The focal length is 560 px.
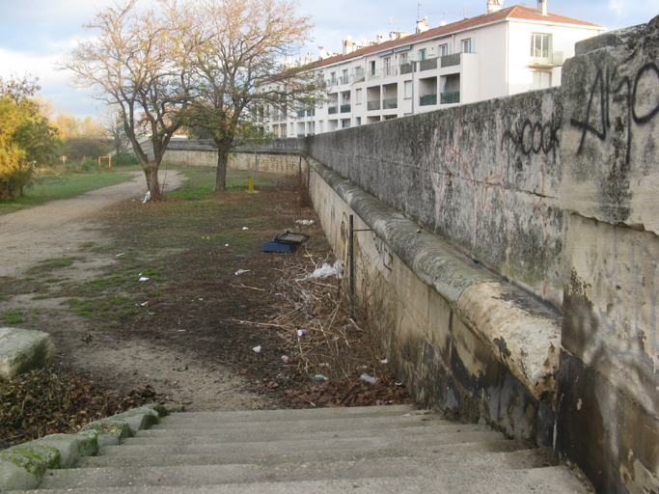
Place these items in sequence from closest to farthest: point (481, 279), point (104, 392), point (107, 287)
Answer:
point (481, 279)
point (104, 392)
point (107, 287)

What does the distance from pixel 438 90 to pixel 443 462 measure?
45.4 m

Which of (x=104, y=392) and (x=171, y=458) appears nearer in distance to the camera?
(x=171, y=458)

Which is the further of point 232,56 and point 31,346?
point 232,56

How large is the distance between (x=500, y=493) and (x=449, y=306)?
1761mm

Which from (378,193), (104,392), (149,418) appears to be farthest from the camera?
(378,193)

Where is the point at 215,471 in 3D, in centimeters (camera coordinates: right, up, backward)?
(-46, -91, -226)

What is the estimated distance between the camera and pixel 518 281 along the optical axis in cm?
288

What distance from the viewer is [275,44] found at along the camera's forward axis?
2298 centimetres

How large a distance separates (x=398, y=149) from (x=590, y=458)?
4.28m

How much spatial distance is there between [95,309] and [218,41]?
17272 mm

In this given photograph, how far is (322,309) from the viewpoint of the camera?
753cm

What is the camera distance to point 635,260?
5.33 feet

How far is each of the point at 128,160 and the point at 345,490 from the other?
57.4 metres

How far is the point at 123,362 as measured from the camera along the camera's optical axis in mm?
6082

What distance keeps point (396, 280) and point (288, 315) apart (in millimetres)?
2683

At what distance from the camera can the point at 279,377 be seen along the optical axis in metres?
5.71

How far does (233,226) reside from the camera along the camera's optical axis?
52.3 feet

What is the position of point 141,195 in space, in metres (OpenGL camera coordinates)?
(-8.46, 2.32, -25.23)

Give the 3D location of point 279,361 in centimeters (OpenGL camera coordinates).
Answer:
(-55, -125, -614)

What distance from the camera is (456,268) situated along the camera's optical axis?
10.6ft

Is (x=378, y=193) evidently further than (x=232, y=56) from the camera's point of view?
No

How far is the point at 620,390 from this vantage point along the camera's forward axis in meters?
1.67
